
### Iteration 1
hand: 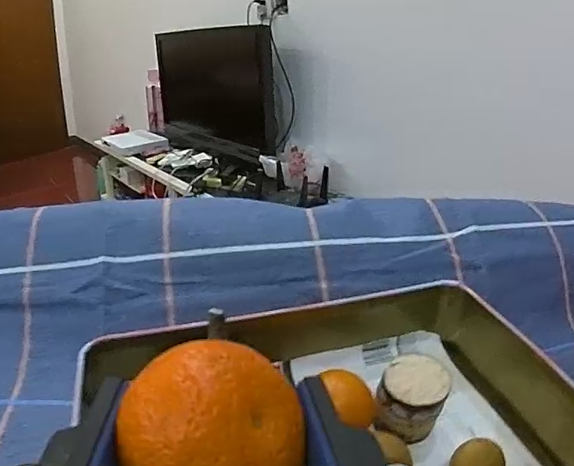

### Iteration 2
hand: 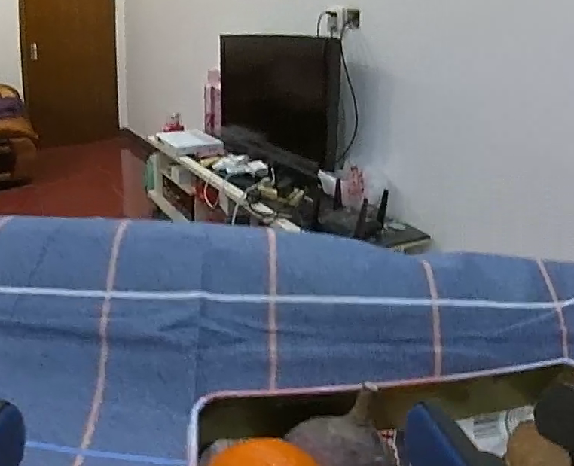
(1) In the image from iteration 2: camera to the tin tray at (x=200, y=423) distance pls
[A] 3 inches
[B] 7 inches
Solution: [B] 7 inches

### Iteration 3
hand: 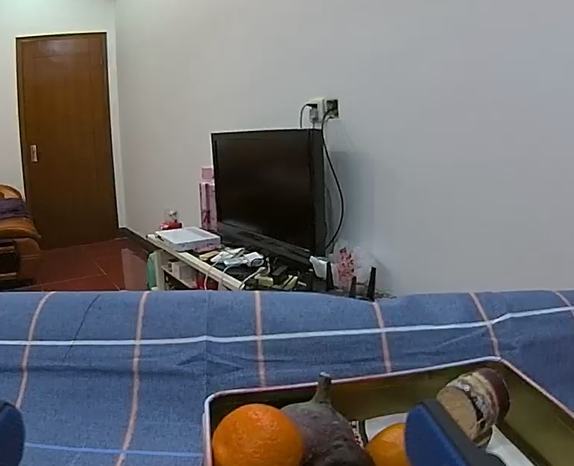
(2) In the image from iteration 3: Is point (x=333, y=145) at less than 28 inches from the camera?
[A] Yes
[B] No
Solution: [B] No
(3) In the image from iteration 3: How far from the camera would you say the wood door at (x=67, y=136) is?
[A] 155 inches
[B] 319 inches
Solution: [A] 155 inches
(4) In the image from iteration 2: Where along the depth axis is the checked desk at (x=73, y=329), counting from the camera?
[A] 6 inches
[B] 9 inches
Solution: [B] 9 inches
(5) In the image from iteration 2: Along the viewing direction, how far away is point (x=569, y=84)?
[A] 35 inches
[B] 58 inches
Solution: [A] 35 inches
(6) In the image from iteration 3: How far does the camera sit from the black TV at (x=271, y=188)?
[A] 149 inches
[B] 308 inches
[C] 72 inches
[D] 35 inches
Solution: [C] 72 inches
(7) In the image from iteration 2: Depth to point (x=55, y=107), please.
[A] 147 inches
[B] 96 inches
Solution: [A] 147 inches
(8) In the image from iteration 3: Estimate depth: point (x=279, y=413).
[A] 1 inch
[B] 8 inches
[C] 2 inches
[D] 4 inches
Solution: [B] 8 inches
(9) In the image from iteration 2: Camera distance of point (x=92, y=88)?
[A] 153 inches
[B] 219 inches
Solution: [A] 153 inches
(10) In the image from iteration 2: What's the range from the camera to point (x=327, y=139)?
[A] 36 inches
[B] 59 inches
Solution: [B] 59 inches
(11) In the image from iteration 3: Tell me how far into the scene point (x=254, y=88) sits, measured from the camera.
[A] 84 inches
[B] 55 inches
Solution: [A] 84 inches
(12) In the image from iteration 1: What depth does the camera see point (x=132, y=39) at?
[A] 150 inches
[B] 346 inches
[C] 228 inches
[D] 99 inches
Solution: [D] 99 inches
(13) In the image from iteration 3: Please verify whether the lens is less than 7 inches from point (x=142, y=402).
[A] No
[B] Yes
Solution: [A] No
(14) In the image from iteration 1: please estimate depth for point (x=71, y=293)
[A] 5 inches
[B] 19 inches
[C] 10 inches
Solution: [C] 10 inches
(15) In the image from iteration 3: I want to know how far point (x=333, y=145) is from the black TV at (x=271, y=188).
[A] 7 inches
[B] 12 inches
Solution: [B] 12 inches
